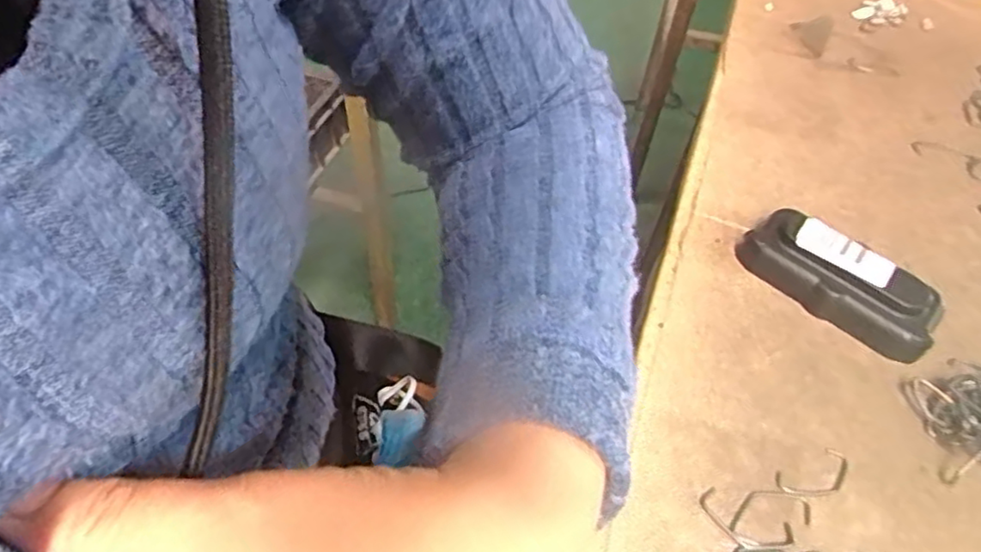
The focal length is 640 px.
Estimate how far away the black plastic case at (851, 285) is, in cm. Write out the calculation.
Edges: (746, 231), (934, 341)
Real span ≈ 12.5 cm
Span in the image = sqrt((934 - 746)^2 + (341 - 231)^2) = 218 px
Depth = focal length * real span / span in the image = 640 * 12.5 / 218 = 36.7 cm
